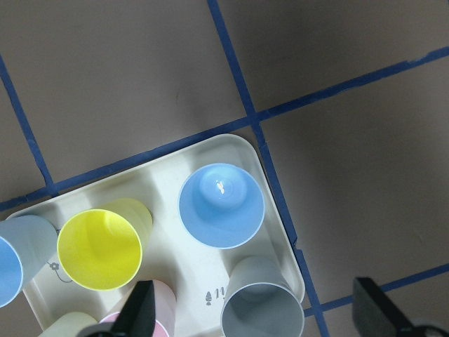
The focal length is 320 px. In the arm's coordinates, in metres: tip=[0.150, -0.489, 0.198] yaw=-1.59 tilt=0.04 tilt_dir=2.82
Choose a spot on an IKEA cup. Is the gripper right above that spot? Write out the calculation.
IKEA cup: at (221, 205)
Going straight down, the gripper lands at: (240, 198)
Gap right in the picture ≈ -0.021 m
Gap up in the picture ≈ -0.009 m
Picture right, in the arm's axes = (cos(yaw), sin(yaw)) = (cos(-1.59), sin(-1.59)) = (-0.019, -1.000)
Picture up, in the arm's axes = (-sin(yaw), cos(yaw)) = (1.000, -0.019)
Move = gap right · picture right + gap up · picture up = -0.021 · (-0.019, -1.000) + (-0.009) · (1.000, -0.019) = (-0.009, 0.021) m
Target = tip + move = (0.150, -0.489) + (-0.009, 0.021) = (0.141, -0.468) m
Length of the move = √((-0.009)² + 0.021²) = 0.023 m
Lined up (within 0.02 m)? 0.023 ≥ 0.02, so no
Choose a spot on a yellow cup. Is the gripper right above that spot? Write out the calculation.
Yellow cup: at (98, 243)
Going straight down, the gripper lands at: (240, 198)
Gap right in the picture ≈ -0.143 m
Gap up in the picture ≈ -0.041 m
Picture right, in the arm's axes = (cos(yaw), sin(yaw)) = (cos(-1.59), sin(-1.59)) = (-0.019, -1.000)
Picture up, in the arm's axes = (-sin(yaw), cos(yaw)) = (1.000, -0.019)
Move = gap right · picture right + gap up · picture up = -0.143 · (-0.019, -1.000) + (-0.041) · (1.000, -0.019) = (-0.038, 0.144) m
Target = tip + move = (0.150, -0.489) + (-0.038, 0.144) = (0.112, -0.345) m
Length of the move = √((-0.038)² + 0.144²) = 0.149 m
Lined up (within 0.02 m)? 0.149 ≥ 0.02, so no
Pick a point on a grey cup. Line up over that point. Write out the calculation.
Grey cup: at (261, 309)
Going straight down, the gripper lands at: (240, 198)
Gap right in the picture ≈ 0.021 m
Gap up in the picture ≈ -0.119 m
Picture right, in the arm's axes = (cos(yaw), sin(yaw)) = (cos(-1.59), sin(-1.59)) = (-0.019, -1.000)
Picture up, in the arm's axes = (-sin(yaw), cos(yaw)) = (1.000, -0.019)
Move = gap right · picture right + gap up · picture up = 0.021 · (-0.019, -1.000) + (-0.119) · (1.000, -0.019) = (-0.119, -0.019) m
Target = tip + move = (0.150, -0.489) + (-0.119, -0.019) = (0.031, -0.508) m
Length of the move = √((-0.119)² + (-0.019)²) = 0.121 m
Lined up before moving (within 0.02 m)? 0.121 ≥ 0.02, so no
